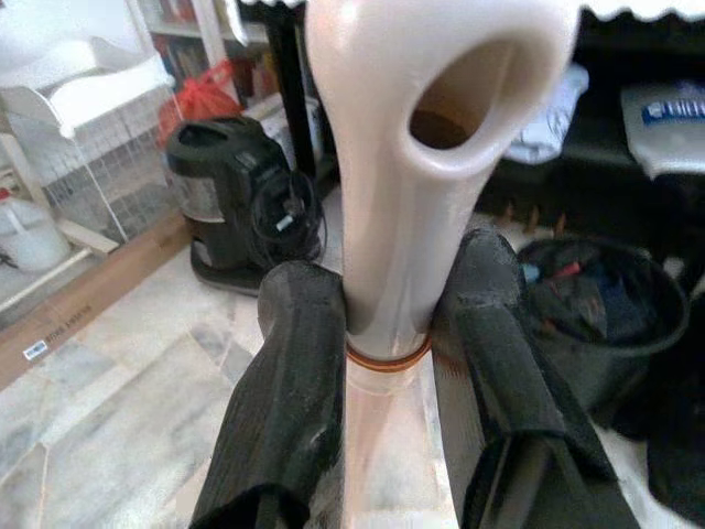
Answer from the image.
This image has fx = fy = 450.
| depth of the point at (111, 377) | 1064 millimeters |
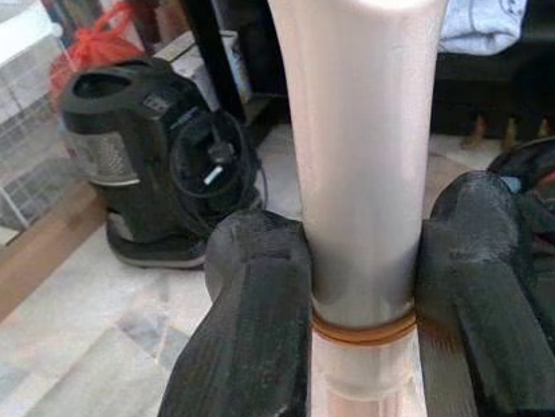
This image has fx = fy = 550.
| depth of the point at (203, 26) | 1265 millimeters |
